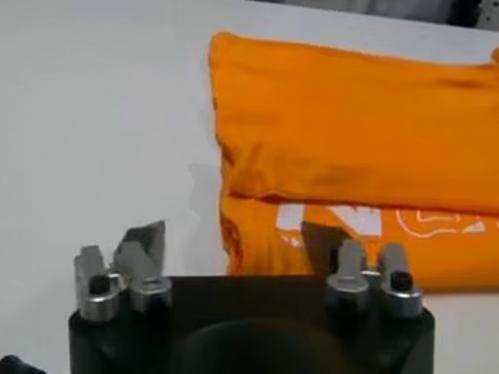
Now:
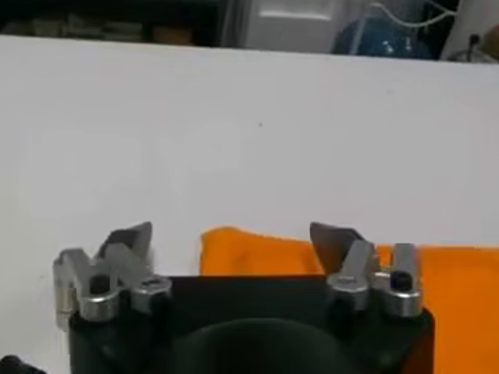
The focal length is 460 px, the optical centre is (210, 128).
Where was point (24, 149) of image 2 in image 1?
[117, 28]
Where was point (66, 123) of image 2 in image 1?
[141, 21]
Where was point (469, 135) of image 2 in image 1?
[408, 52]
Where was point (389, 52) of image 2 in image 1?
hidden
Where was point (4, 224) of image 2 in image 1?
[109, 52]
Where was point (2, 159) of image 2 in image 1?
[104, 30]
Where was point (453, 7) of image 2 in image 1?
hidden
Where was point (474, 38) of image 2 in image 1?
hidden
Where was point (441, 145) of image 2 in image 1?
[386, 54]
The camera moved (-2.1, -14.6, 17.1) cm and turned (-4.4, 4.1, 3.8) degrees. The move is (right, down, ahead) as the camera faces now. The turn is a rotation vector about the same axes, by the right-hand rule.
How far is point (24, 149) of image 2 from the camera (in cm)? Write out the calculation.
In image 1: (117, 28)
Lens distortion: small
With the camera's turn undone = (117, 28) rotated by (4.4, -4.1, -3.8) degrees = (72, -4)
Shift in y = -4 − 149 = -153 px
Pixels from centre = -4 − 128 = -132 px
Depth = (focal length × move down − pixels from centre × move ahead) / shift = (460 × (-14.6) − (-132) × 17.1) / (-153) = (-6716 − (-2257.2)) / (-153) = -4458.8 / (-153) = 29.1 cm
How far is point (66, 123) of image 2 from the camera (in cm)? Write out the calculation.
In image 1: (141, 21)
Lens distortion: small
With the camera's turn undone = (141, 21) rotated by (4.4, -4.1, -3.8) degrees = (97, -13)
Shift in y = -13 − 123 = -136 px
Pixels from centre = -13 − 128 = -141 px
Depth = (focal length × move down − pixels from centre × move ahead) / shift = (460 × (-14.6) − (-141) × 17.1) / (-136) = (-6716 − (-2411.1)) / (-136) = -4304.9 / (-136) = 31.7 cm
